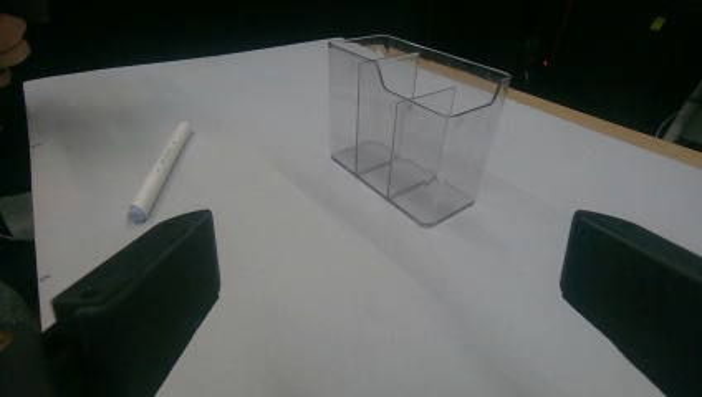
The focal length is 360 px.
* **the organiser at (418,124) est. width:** 130 mm
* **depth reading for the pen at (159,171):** 288 mm
